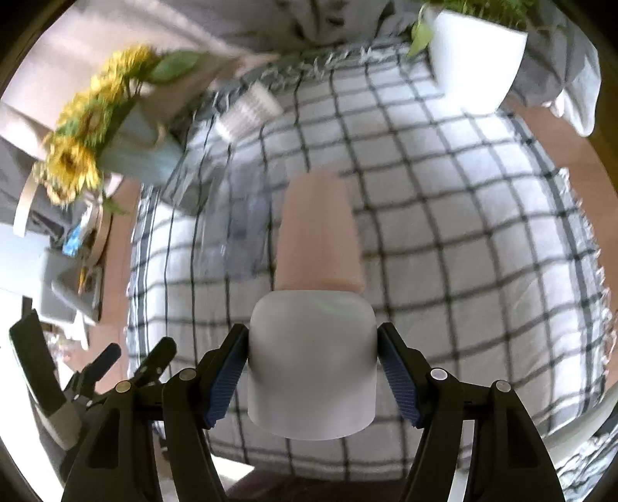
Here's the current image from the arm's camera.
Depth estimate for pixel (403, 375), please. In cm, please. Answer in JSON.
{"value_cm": 7.6}

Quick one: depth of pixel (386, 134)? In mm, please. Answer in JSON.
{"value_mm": 255}

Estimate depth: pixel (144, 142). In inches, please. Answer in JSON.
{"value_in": 10.8}

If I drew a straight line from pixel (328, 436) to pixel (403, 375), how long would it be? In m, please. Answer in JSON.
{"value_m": 0.041}

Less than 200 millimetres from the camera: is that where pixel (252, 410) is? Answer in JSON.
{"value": true}

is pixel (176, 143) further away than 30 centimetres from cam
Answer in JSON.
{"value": true}

